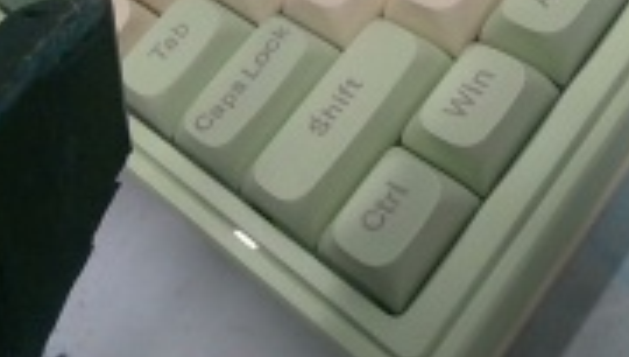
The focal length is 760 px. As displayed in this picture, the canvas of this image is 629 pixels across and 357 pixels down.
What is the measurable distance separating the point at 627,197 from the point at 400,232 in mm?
47

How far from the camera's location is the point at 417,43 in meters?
0.130

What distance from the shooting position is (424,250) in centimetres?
12.0

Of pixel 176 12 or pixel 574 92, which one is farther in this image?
pixel 176 12

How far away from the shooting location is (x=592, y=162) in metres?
0.122

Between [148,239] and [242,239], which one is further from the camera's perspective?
[148,239]

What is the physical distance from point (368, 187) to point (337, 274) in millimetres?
15

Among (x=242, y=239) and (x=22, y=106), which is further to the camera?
(x=242, y=239)

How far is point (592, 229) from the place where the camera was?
0.449ft

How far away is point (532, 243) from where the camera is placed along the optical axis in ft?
0.396

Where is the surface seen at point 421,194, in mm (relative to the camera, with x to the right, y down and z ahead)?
(17, 2, 120)

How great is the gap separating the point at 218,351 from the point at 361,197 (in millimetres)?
51

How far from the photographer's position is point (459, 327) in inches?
4.72

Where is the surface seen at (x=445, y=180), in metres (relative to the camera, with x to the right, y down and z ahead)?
(0.021, 0.000, 0.121)

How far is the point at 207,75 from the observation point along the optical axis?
0.146m

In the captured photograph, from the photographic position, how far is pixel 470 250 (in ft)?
0.397

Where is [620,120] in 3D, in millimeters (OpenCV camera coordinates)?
(51, -9, 123)

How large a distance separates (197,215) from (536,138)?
6.2cm

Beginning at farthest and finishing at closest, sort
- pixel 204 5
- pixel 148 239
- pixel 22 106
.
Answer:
1. pixel 148 239
2. pixel 204 5
3. pixel 22 106

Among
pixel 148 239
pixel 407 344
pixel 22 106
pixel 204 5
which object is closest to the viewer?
pixel 22 106

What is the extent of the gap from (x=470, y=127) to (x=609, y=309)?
4.1 centimetres

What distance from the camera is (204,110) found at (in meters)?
0.140
